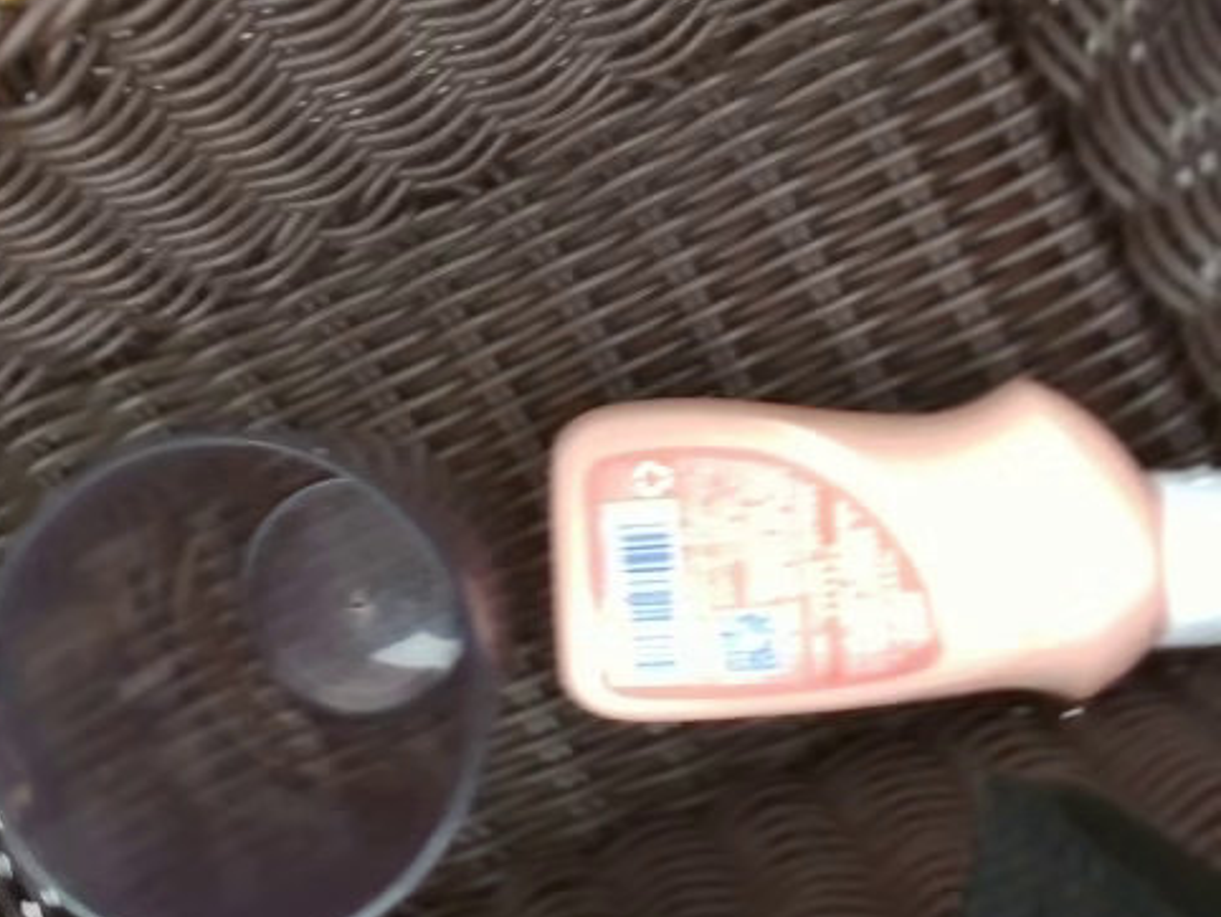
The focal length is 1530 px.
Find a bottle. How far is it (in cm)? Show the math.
Location: (761, 561)
Endpoints: (880, 416), (896, 702)
Size in the image = √((896 - 880)² + (702 - 416)²) = 286 px
True size ≈ 4.7 cm
Distance = focal length × true size / size in the image = 1530 × 4.7 / 286 = 25.1 cm
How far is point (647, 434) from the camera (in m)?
0.259
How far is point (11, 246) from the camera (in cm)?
27.1
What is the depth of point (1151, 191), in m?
0.263
